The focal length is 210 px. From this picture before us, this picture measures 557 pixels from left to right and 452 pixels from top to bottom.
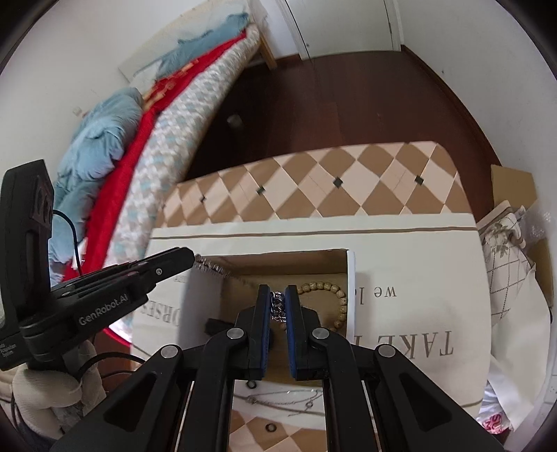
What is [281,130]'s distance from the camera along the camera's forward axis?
1.08 meters

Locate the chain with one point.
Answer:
(277, 308)

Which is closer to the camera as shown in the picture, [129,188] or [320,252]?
[320,252]

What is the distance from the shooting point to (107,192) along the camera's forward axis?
51.4cm

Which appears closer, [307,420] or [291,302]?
[291,302]

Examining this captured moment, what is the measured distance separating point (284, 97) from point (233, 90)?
2.177 feet

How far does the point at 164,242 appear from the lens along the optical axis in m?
0.38

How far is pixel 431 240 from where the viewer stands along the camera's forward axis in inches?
8.38

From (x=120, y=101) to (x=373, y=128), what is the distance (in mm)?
1268

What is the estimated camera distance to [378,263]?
22.9 centimetres

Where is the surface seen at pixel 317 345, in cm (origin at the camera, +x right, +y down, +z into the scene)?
(1.5, 4.0, 7.1)

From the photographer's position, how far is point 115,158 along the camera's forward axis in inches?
21.32

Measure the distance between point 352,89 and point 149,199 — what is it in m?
1.29

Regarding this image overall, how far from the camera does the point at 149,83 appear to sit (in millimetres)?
1284

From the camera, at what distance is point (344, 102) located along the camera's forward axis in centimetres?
102.0

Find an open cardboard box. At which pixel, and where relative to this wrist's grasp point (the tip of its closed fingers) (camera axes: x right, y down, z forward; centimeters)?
[351,278], offset (6.1, -0.1, 4.0)

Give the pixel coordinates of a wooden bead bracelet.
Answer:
[331,299]

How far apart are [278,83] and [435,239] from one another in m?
1.66

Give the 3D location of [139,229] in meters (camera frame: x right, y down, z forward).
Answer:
(-0.336, -0.017, 0.450)

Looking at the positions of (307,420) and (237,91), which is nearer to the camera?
(307,420)
